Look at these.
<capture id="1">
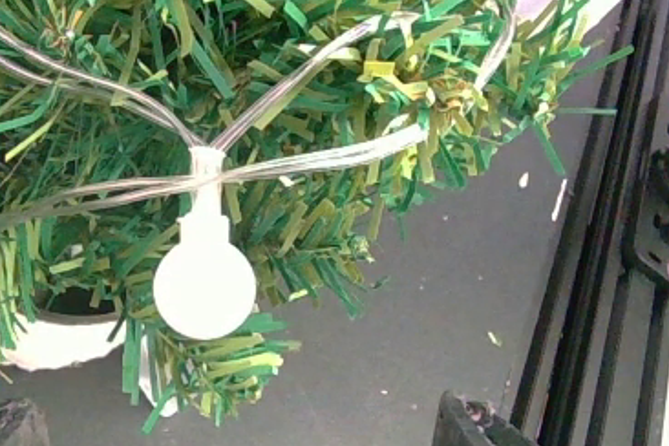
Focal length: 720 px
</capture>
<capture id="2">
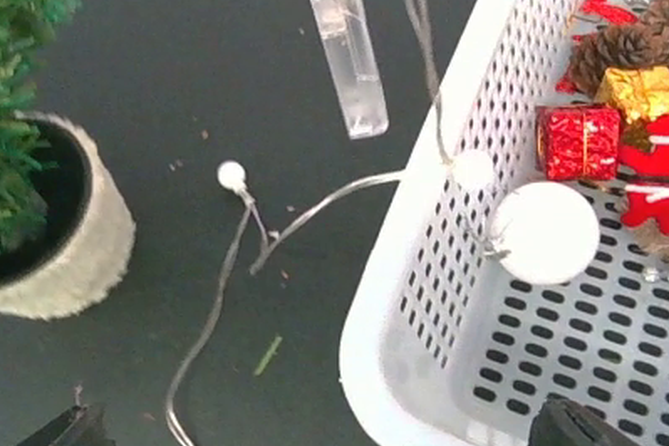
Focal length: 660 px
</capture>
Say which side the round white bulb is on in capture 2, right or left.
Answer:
right
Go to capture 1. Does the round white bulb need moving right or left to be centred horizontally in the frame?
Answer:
right
